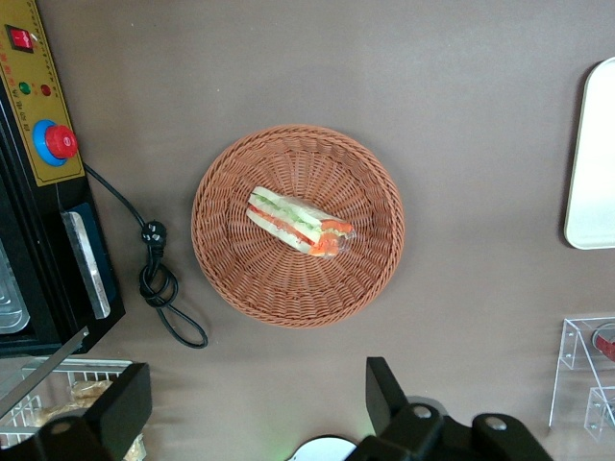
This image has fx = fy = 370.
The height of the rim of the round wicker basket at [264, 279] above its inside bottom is 1.6 inches.
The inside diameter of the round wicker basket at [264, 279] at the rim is 10.8 inches.
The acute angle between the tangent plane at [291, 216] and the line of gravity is 37 degrees.
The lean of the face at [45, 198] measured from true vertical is 1 degree.
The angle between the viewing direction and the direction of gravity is 16 degrees.
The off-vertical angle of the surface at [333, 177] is 84 degrees.
